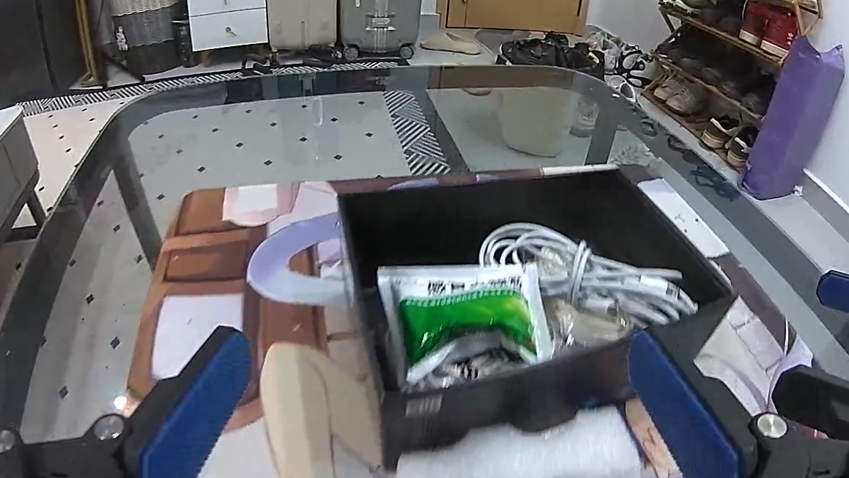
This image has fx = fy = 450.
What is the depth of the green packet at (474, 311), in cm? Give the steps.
Real size ≈ 7.5 cm
Opposite edges: (389, 326), (542, 301)
Apparent size = √((542 - 389)² + (326 - 301)²) = 155 px
Distance from the camera = focal length × real size / apparent size = 450 × 7.5 / 155 = 21.8 cm
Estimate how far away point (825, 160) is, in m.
1.178
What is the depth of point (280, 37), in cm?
173.7
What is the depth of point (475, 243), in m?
0.264
